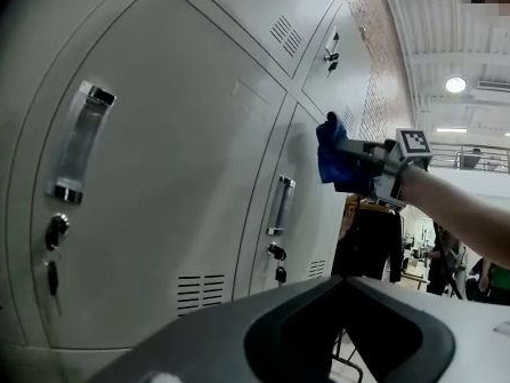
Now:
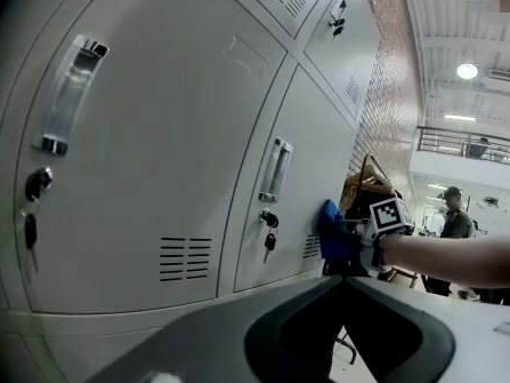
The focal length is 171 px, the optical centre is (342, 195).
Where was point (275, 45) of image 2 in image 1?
[275, 86]
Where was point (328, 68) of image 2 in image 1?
[325, 102]
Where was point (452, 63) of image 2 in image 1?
[440, 78]
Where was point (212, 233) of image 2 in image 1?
[225, 269]
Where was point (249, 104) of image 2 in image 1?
[254, 146]
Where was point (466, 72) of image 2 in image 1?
[454, 86]
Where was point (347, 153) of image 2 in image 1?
hidden
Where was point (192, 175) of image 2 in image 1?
[204, 218]
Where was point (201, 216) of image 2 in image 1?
[214, 255]
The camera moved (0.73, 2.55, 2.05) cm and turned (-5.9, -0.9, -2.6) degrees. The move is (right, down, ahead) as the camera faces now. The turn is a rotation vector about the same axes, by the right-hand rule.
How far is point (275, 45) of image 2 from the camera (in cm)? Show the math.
In image 1: (275, 86)
Lens distortion: too large to triangulate
Depth ≈ 21.4 cm
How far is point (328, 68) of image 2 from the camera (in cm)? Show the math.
In image 1: (325, 102)
Lens distortion: too large to triangulate
Depth ≈ 33.9 cm
